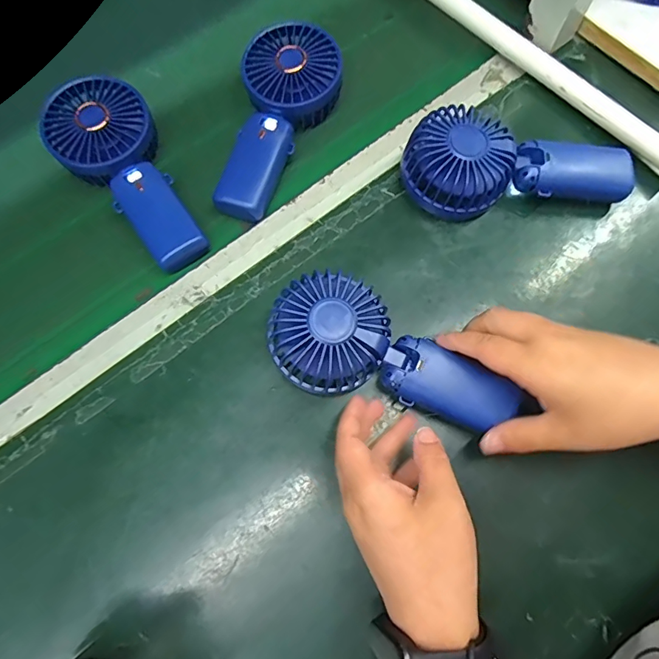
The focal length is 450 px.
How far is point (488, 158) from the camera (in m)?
0.353
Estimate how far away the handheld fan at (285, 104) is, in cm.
40.1
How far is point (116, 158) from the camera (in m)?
0.364
